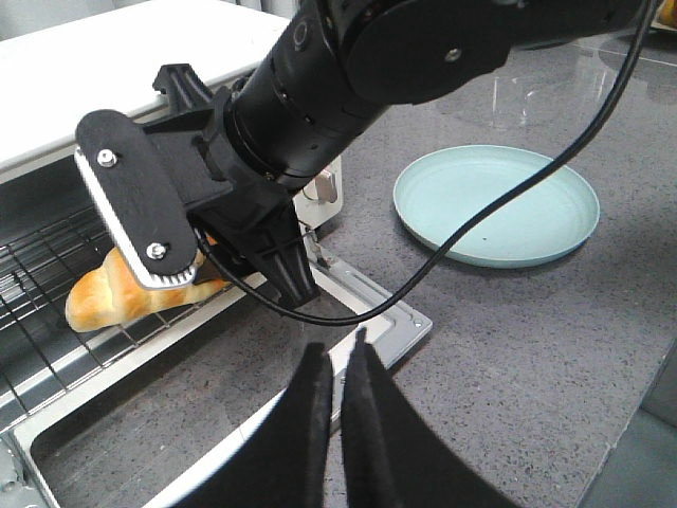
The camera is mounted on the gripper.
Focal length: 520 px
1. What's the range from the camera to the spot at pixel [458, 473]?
Approximately 0.068 metres.
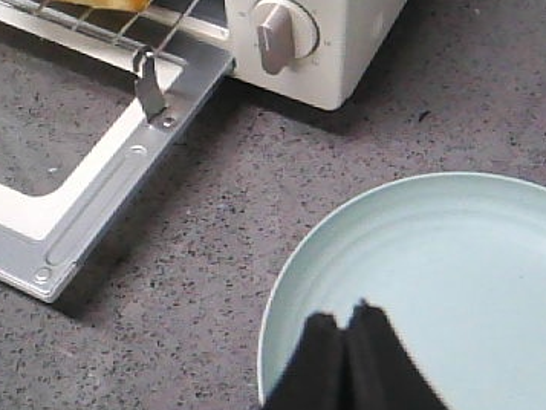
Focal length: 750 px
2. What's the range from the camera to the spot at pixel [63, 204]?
Approximately 0.361 metres.
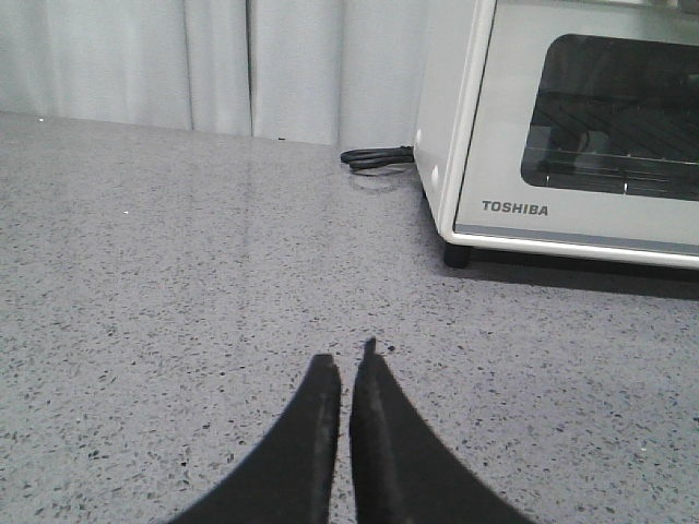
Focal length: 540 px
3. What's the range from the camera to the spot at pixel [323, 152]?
Approximately 0.617 metres.
